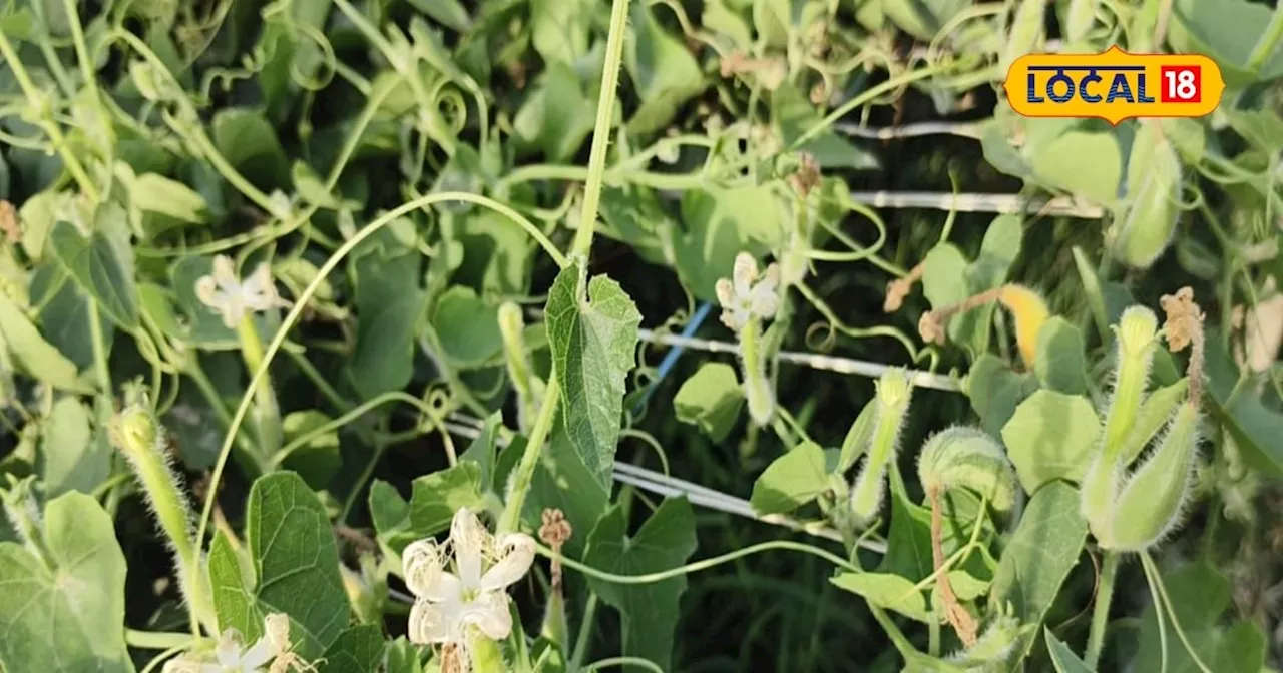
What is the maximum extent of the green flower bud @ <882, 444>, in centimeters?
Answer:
4.9
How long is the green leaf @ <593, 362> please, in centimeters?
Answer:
6.3
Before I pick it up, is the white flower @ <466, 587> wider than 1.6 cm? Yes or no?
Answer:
Yes
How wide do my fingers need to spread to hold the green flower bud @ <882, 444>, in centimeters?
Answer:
1.0
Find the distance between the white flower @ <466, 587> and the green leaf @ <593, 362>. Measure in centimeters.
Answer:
7.2
